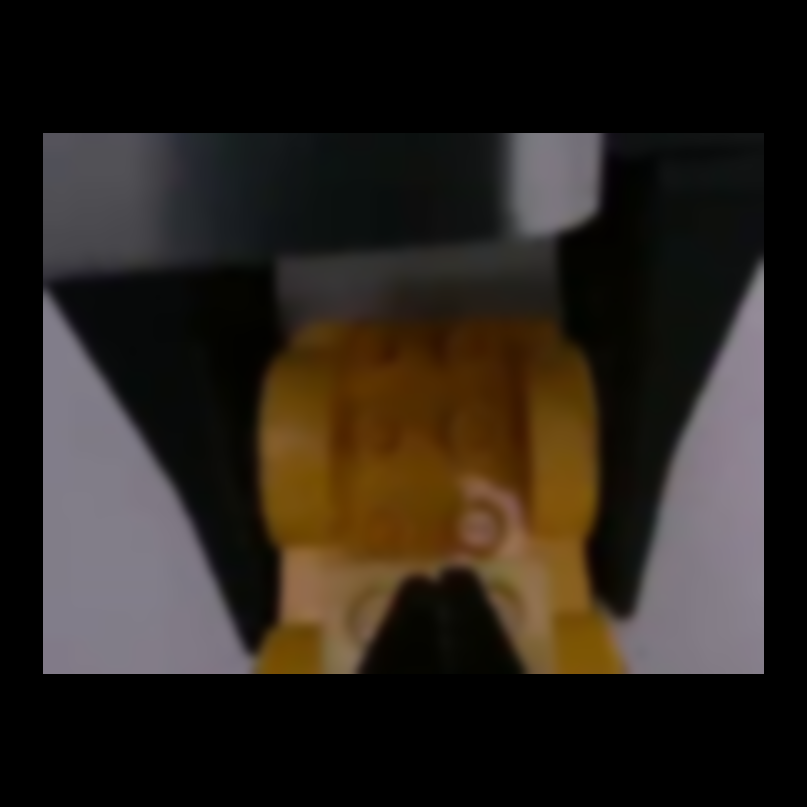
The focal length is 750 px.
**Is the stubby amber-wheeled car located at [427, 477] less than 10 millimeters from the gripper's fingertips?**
No

